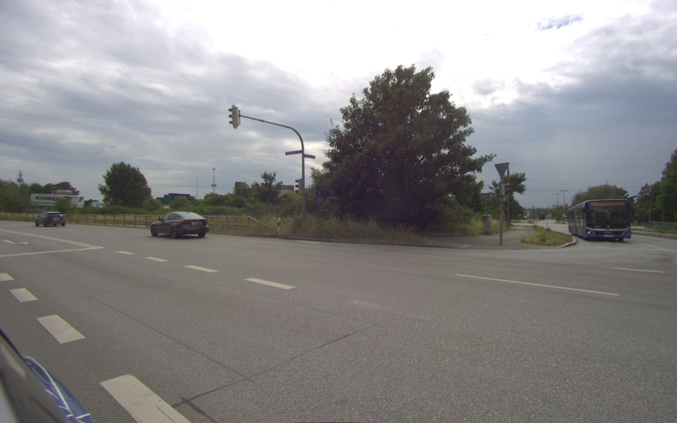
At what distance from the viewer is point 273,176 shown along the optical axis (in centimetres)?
5959

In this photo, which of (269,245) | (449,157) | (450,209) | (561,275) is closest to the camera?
(561,275)

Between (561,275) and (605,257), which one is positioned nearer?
(561,275)

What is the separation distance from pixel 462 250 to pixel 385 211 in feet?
31.0

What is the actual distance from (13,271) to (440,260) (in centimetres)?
1181

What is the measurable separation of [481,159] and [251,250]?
47.0ft

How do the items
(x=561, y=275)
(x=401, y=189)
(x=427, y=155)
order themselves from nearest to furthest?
(x=561, y=275) → (x=427, y=155) → (x=401, y=189)

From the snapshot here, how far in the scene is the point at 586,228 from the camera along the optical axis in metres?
24.9

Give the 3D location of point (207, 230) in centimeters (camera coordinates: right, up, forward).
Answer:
(-674, -102, 1881)

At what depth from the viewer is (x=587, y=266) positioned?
9.52m

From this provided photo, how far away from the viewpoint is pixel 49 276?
8.53m

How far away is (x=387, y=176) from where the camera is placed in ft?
69.9

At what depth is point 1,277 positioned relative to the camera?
8.45 m

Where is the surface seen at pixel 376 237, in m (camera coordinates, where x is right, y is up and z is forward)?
(2.08, -1.27, 16.84)

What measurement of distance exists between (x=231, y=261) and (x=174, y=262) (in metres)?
1.72

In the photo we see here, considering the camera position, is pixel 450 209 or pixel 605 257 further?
pixel 450 209

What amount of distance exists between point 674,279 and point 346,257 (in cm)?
801

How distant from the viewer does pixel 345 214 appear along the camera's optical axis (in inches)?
1008

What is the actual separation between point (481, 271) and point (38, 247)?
732 inches

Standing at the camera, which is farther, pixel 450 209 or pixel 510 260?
pixel 450 209

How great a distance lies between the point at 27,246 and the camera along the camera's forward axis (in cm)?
1673

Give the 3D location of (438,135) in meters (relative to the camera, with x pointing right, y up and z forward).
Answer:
(6.21, 4.26, 20.69)

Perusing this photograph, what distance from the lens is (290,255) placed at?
469 inches
